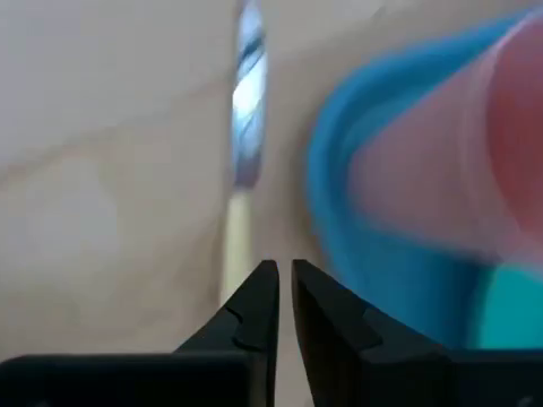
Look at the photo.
what is distance of the pale handle @ <238, 243> to the camera
[inches] Number only.
8.0
Distance of the surface at <101, 159> from the lens in inches? Number only.
7.3
camera to the surface at <401, 291> distance pls
[inches] Number only.
8.7
how far between the pale handle @ <238, 243> and the surface at <101, 159>
[inches] Number only.
3.4
What's the z-distance of the surface at <1, 136> from the camera in inches? Number only.
6.8
Tell me the distance from the viewpoint to the surface at <200, 302>. [inches] Number only.
7.8
